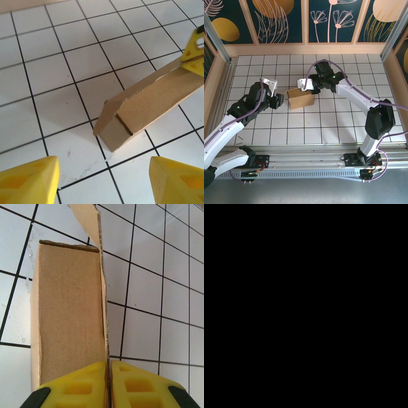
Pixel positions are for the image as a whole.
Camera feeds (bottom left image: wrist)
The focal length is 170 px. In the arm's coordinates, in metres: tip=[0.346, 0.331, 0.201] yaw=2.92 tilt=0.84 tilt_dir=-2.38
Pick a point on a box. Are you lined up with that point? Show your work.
Box: at (69, 314)
Going straight down, the gripper lands at: (83, 363)
Error right in the image ~ -0.012 m
Error up in the image ~ 0.035 m
Image right, in the arm's axes = (cos(yaw), sin(yaw)) = (cos(2.92), sin(2.92)) = (-0.976, 0.220)
Image up, in the arm's axes = (-sin(yaw), cos(yaw)) = (-0.220, -0.976)
Move = error right * image right + error up * image up = -0.012 * (-0.976, 0.220) + 0.035 * (-0.220, -0.976) = (0.004, -0.037) m
Goal = tip + move = (0.346, 0.331) + (0.004, -0.037) = (0.350, 0.294) m
Distance to move = sqrt(0.004**2 + (-0.037)**2) = 0.037 m
Lined up (within 0.02 m)? 0.037 >= 0.02, so no
